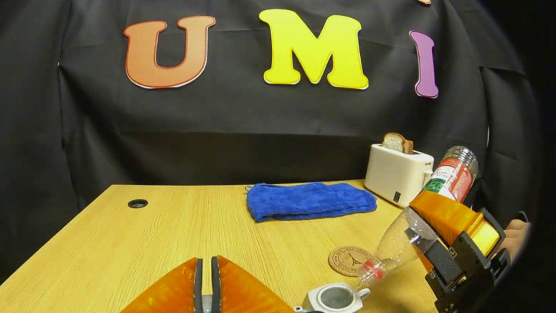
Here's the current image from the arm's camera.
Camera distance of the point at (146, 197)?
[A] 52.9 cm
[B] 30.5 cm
A
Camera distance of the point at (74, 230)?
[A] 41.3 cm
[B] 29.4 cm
B
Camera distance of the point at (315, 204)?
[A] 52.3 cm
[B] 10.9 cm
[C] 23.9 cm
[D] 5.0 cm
A
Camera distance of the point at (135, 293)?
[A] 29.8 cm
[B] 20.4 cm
B
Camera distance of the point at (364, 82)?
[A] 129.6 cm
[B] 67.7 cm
B
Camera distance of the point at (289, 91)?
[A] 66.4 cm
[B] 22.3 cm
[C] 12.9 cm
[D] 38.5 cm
A
